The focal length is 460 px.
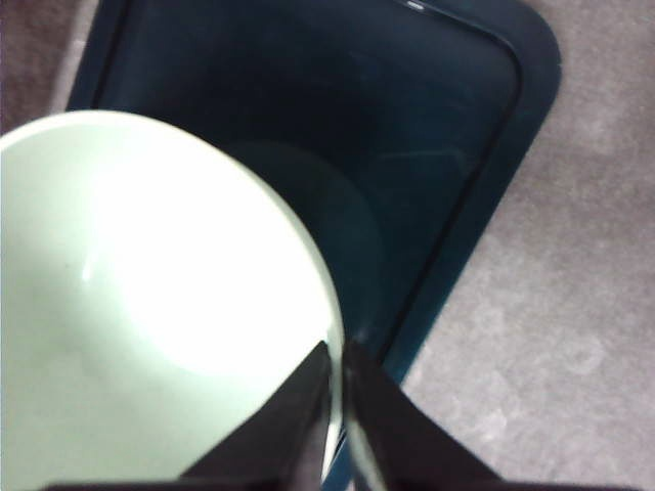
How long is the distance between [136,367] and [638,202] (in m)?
0.185

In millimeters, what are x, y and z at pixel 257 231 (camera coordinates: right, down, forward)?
(-26, -4, 153)

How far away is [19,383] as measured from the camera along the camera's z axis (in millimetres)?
155

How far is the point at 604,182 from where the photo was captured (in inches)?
6.10

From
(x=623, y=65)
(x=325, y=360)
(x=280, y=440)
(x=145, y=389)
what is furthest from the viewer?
(x=145, y=389)

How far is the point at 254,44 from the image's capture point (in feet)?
0.546

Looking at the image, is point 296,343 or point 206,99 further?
point 206,99

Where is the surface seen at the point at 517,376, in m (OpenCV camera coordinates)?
(0.066, 0.048, 0.170)

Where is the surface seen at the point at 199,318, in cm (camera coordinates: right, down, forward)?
(-5.0, 2.7, 17.0)

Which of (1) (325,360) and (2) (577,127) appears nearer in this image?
(1) (325,360)

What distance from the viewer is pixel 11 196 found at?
0.142 metres

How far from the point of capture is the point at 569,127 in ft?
0.506

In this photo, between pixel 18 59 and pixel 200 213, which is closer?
pixel 200 213

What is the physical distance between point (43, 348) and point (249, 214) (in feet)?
0.286

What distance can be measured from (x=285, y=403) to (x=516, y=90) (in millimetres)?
123

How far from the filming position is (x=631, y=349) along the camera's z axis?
161 millimetres

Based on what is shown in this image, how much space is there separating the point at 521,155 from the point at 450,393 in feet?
0.295

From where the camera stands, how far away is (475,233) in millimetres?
162

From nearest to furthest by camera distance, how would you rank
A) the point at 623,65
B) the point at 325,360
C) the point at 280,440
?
the point at 280,440 < the point at 325,360 < the point at 623,65

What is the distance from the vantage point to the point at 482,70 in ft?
0.502

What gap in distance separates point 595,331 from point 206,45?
17.2 centimetres

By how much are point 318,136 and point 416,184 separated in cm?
3.9

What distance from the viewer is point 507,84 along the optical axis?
152 millimetres
